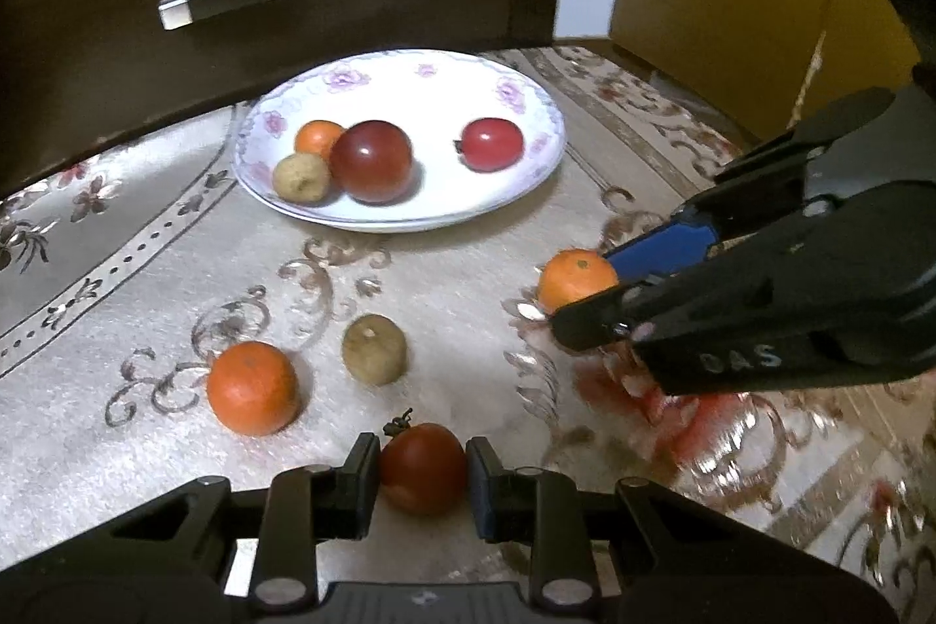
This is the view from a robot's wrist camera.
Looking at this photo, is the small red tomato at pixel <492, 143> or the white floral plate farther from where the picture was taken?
The white floral plate.

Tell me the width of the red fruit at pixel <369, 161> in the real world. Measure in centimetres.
3.9 cm.

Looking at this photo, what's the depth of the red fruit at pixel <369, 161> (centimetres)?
21.0 cm.

